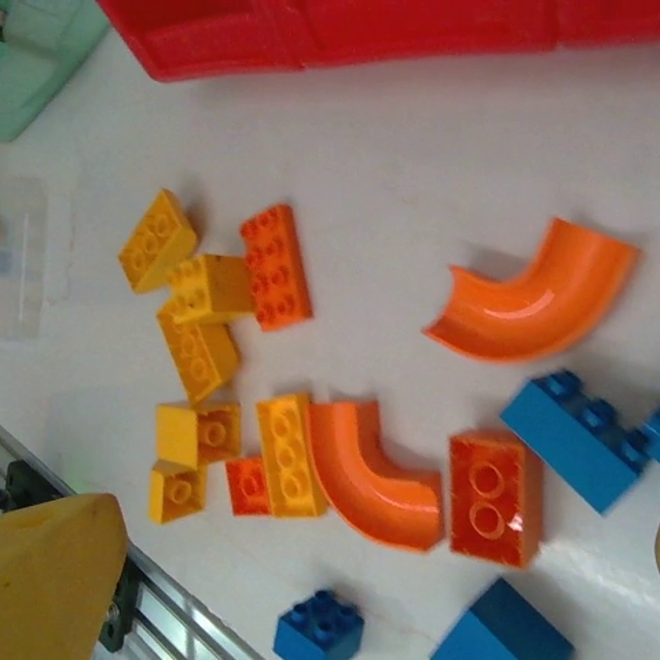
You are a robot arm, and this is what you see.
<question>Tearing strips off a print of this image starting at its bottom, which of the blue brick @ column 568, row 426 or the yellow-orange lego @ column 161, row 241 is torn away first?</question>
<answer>The blue brick</answer>
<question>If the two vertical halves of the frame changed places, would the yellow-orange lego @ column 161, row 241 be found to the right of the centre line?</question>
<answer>Yes</answer>
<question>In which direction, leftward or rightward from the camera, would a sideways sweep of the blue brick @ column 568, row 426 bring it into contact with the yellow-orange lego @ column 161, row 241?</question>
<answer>Leftward</answer>
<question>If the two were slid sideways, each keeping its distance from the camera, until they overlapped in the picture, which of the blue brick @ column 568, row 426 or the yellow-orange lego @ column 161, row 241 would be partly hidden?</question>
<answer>The yellow-orange lego</answer>
